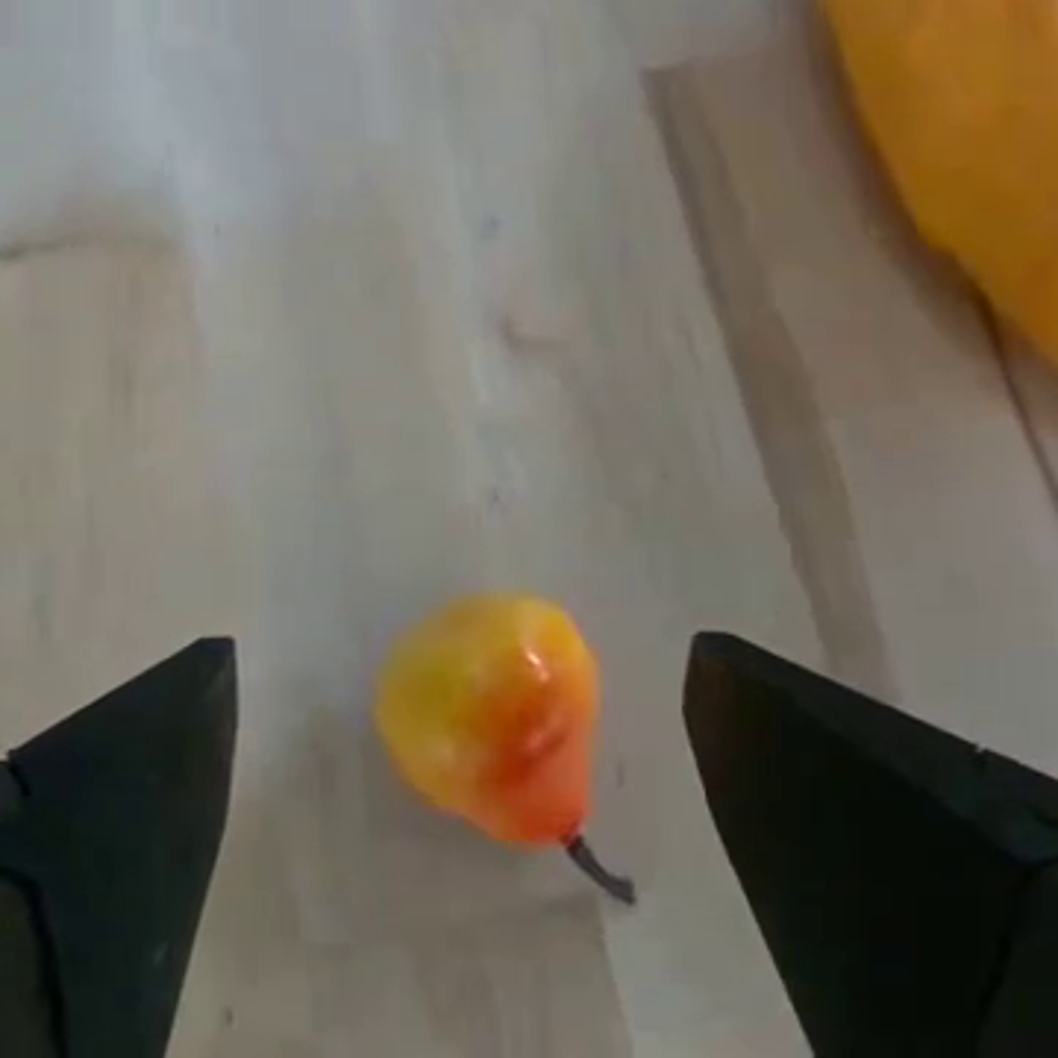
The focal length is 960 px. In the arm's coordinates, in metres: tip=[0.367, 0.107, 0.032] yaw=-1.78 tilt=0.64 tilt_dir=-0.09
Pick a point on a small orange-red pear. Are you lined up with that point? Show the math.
Small orange-red pear: at (492, 721)
Spot straight below the gripper: (488, 698)
Gap right in the image ≈ 0.001 m
Gap up in the image ≈ -0.003 m
Image right, in the arm's axes = (cos(yaw), sin(yaw)) = (cos(-1.78), sin(-1.78)) = (-0.208, -0.978)
Image up, in the arm's axes = (-sin(yaw), cos(yaw)) = (0.978, -0.208)
Move = gap right × image right + gap up × image up = 0.001 × (-0.208, -0.978) + (-0.003) × (0.978, -0.208) = (-0.003, 0.000) m
Target = tip + move = (0.367, 0.107) + (-0.003, 0.000) = (0.364, 0.107) m
Length of the move = √((-0.003)² + 0.000²) = 0.003 m
Lined up (within 0.02 m)? 0.003 < 0.02, so yes
